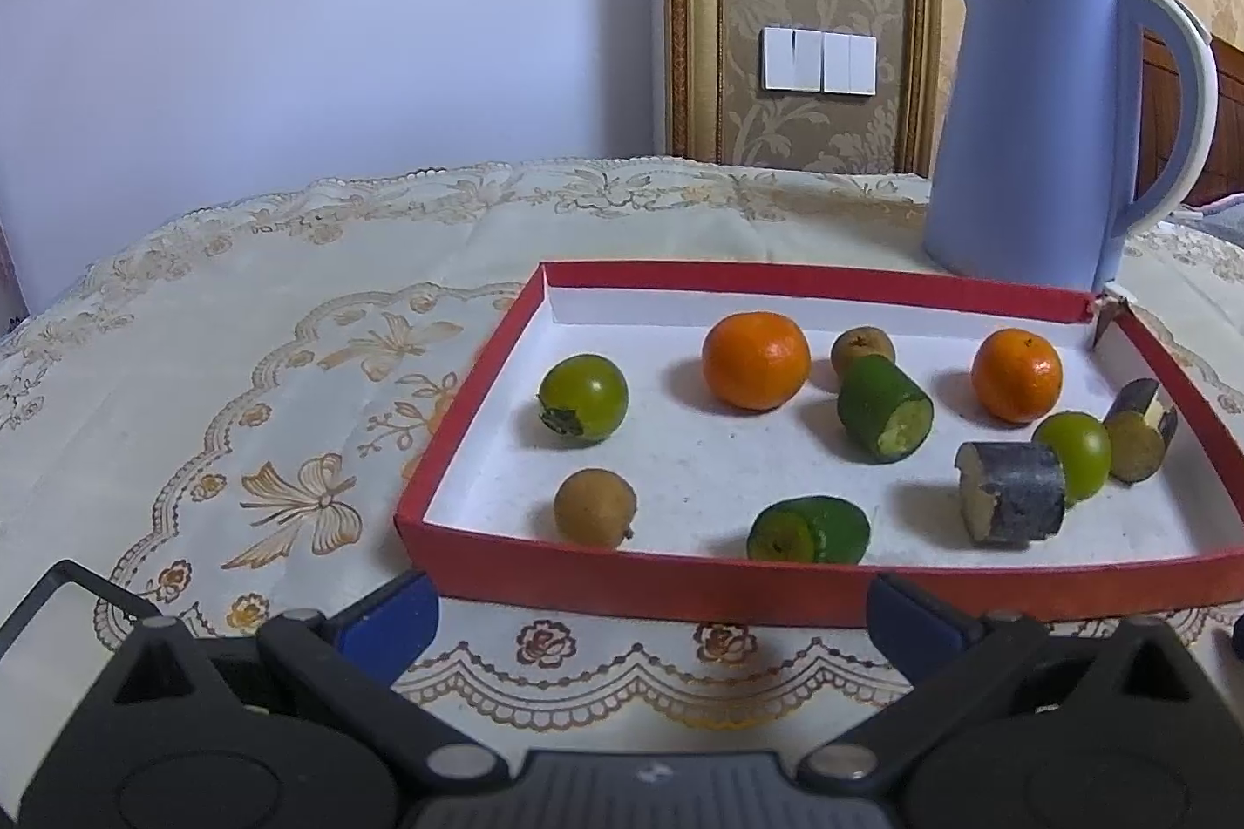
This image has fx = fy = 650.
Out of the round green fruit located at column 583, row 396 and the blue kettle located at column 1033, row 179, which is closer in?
The round green fruit.

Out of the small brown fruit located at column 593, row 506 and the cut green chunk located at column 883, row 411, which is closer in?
The small brown fruit.

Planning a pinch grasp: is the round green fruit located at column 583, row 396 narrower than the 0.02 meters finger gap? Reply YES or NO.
NO.

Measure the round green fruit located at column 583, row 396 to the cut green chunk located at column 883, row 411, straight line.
11 centimeters.

